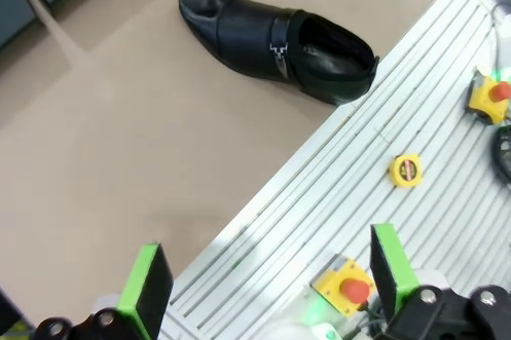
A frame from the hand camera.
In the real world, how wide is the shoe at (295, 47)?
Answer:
9.2 cm.
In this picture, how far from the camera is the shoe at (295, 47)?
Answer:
42.5 cm.
